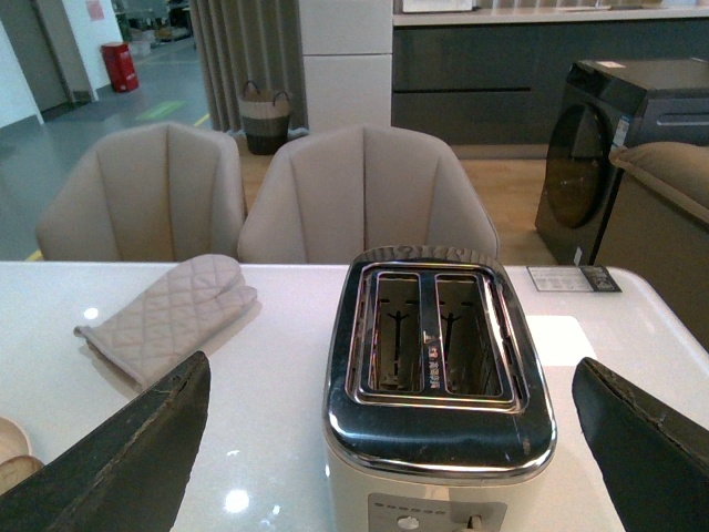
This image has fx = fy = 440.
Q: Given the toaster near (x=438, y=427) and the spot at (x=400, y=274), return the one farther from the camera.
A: The spot at (x=400, y=274)
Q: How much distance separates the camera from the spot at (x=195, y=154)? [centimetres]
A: Roughly 93.8 centimetres
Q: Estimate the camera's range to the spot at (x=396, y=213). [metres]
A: Roughly 0.919 metres
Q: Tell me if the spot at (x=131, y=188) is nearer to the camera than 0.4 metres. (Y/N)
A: N
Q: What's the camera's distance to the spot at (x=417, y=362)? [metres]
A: Roughly 0.382 metres
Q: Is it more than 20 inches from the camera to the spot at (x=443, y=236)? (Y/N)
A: Y
